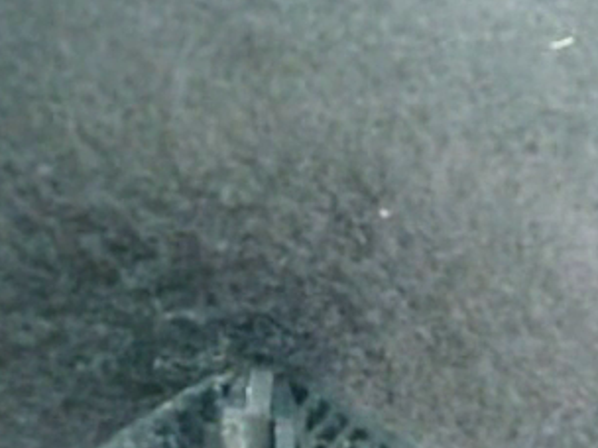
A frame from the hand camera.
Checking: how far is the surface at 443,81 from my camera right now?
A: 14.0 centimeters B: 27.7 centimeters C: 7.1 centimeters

A

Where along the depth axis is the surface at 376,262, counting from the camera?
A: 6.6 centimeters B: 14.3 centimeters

B

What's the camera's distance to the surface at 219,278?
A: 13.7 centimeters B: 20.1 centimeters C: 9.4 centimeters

A

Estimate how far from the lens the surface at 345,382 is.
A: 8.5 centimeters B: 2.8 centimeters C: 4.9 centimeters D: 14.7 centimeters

D

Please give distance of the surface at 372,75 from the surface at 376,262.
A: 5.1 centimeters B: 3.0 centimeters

B

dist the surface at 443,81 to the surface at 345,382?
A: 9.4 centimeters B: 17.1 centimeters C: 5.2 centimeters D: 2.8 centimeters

C

